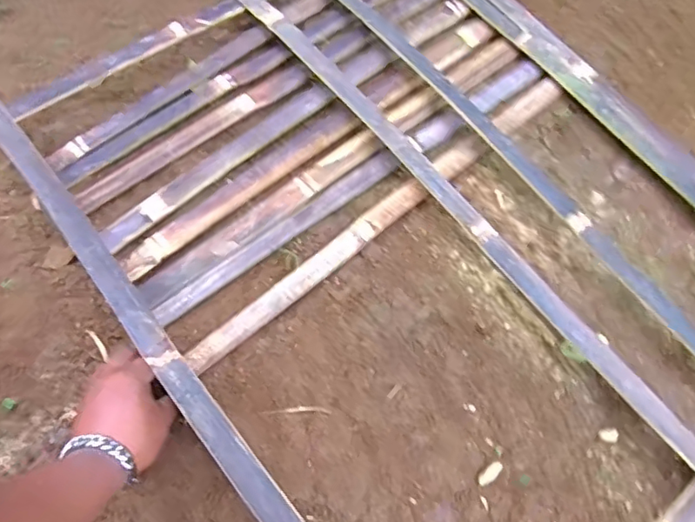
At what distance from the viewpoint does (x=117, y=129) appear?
0.705m

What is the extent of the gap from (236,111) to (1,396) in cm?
42.1

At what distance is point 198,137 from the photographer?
2.312 ft

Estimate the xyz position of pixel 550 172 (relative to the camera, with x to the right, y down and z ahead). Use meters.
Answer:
(0.252, -0.109, 0.688)

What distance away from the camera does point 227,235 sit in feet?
2.144

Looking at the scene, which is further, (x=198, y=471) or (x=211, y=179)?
(x=211, y=179)

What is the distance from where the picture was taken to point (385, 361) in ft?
1.962

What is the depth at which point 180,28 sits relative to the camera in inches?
28.49

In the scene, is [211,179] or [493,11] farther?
[493,11]

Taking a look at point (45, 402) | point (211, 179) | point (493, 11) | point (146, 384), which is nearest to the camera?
point (146, 384)

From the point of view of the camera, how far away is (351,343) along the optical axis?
610mm

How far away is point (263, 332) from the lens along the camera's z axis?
0.613 meters

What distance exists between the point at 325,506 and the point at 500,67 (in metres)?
0.590

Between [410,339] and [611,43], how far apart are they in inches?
20.53

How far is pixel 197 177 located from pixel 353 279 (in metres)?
0.232

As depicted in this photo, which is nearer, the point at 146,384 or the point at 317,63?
the point at 146,384

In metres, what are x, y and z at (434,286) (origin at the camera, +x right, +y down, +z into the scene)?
(0.100, 0.030, 0.634)

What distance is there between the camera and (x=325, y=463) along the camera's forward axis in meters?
0.563

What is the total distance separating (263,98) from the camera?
2.372ft

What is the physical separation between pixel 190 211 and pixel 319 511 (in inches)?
14.49

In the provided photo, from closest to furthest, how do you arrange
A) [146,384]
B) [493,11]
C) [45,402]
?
[146,384]
[45,402]
[493,11]

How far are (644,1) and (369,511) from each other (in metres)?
0.791

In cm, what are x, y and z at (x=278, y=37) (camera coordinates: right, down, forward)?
(-8.8, -28.5, 72.1)
